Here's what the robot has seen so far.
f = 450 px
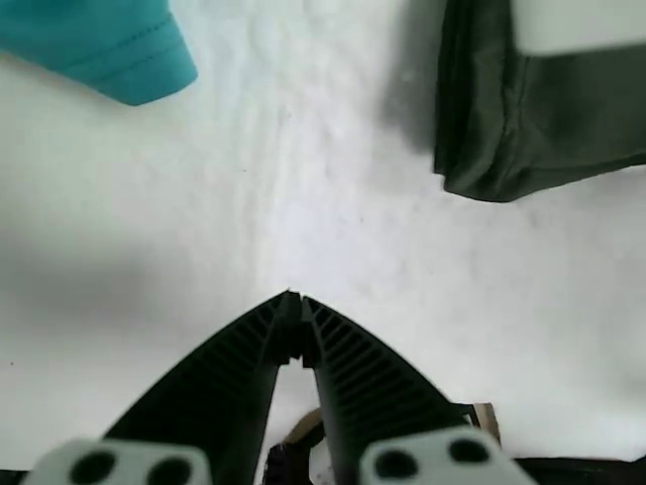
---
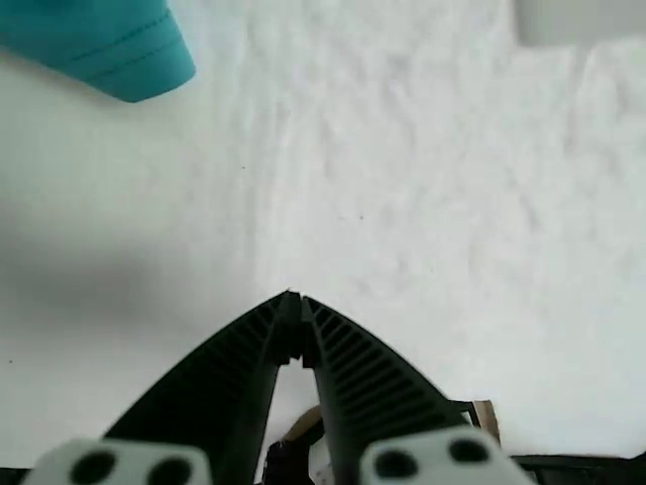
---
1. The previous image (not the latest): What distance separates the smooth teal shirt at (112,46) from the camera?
approx. 13.1 centimetres
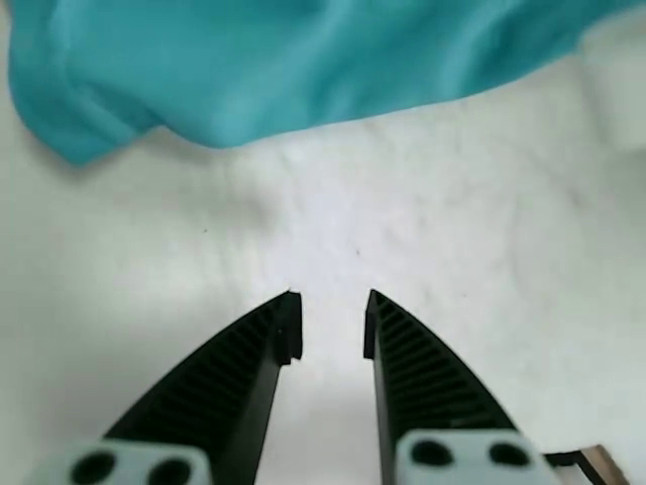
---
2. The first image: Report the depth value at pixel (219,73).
approx. 16.3 centimetres
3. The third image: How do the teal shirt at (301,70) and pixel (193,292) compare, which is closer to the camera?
the teal shirt at (301,70)
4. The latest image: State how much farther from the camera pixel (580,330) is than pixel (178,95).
approx. 5.7 centimetres
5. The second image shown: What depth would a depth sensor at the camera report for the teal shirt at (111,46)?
approx. 13.1 centimetres
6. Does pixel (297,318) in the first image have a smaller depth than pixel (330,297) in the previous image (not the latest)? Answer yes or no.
yes
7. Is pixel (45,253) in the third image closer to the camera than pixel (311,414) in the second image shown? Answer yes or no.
yes
